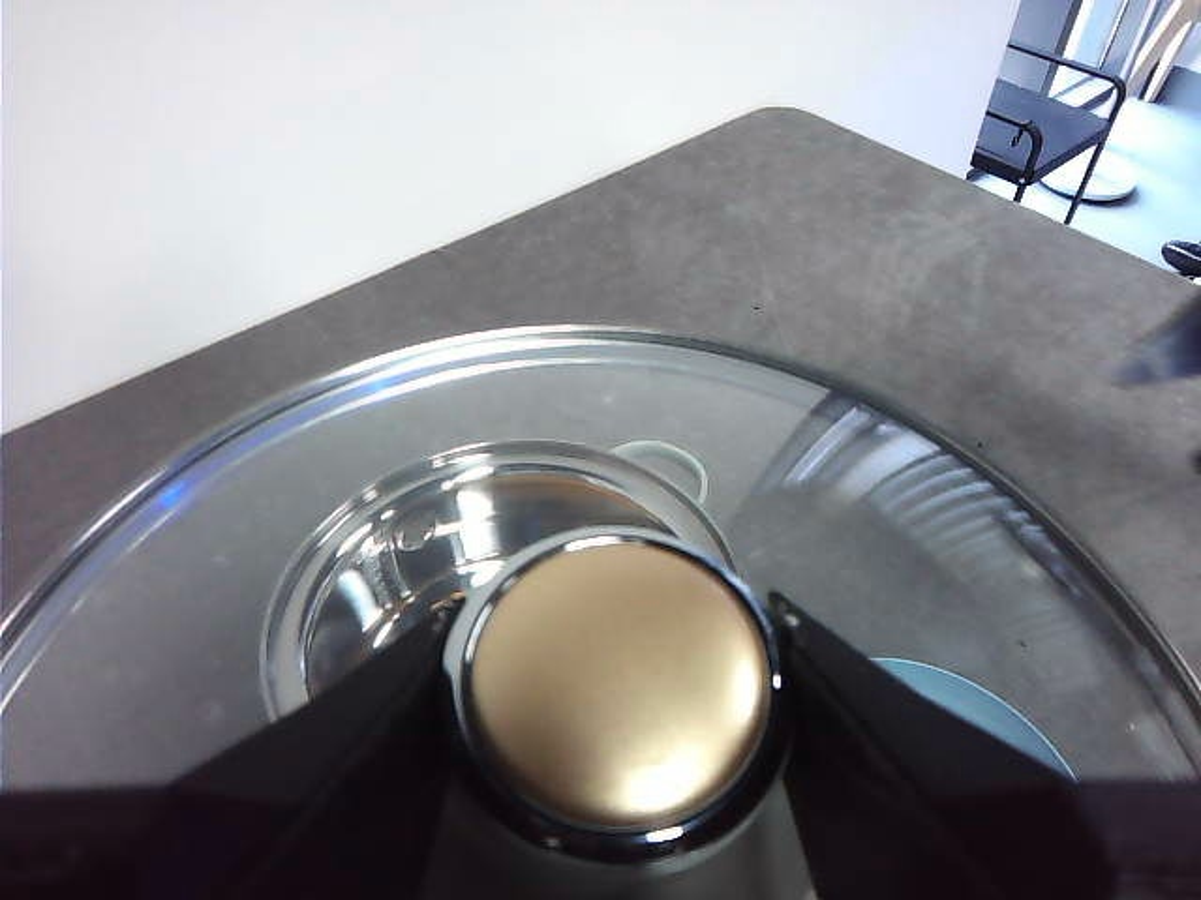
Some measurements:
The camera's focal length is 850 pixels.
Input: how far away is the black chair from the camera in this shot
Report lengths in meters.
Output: 1.839 meters
